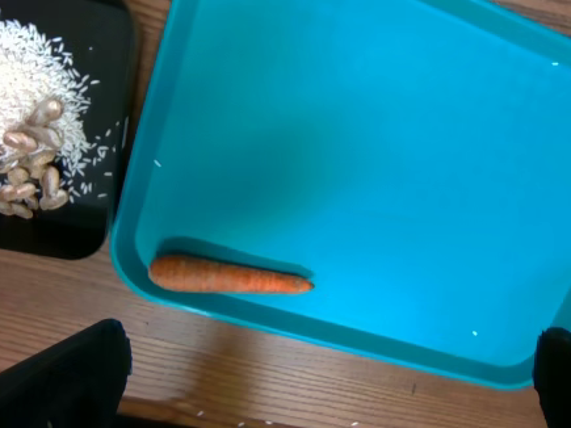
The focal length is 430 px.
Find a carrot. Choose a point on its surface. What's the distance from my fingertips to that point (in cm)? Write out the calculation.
Where the fingertips would meet: pixel (329, 344), depth ≈ 9.5 cm
Carrot: pixel (179, 272), depth ≈ 32.9 cm
Ahead = object depth - fingertip depth = 32.9 - 9.5 = 23.4 cm
Right of the fingertips ≈ -11.8 cm
Down from the fingertips ≈ 2.7 cm
Total distance = √(ahead² + right² + down²) = √(23.4² + (-11.8)² + 2.7²) = 26.3 cm
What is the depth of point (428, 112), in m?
0.338
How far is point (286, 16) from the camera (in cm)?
30.7
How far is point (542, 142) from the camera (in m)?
0.356
